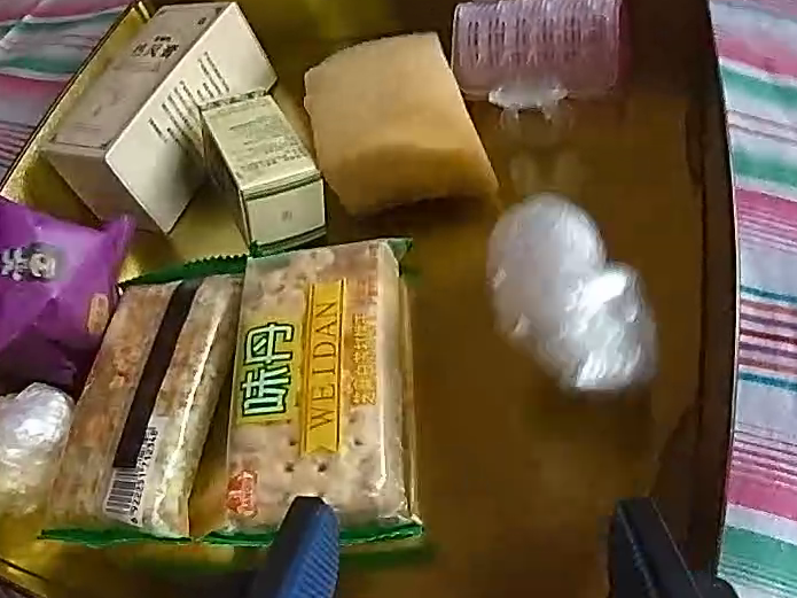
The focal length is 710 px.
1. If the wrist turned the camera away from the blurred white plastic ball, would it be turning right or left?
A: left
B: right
A
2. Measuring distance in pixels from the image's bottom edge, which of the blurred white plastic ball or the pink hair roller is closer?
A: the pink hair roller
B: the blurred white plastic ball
B
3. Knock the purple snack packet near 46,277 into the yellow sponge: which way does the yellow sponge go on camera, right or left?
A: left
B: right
B
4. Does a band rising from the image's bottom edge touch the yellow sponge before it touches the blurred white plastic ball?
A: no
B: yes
A
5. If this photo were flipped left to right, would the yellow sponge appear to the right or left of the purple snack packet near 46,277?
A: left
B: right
A
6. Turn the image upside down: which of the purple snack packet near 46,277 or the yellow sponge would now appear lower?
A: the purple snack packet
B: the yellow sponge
B
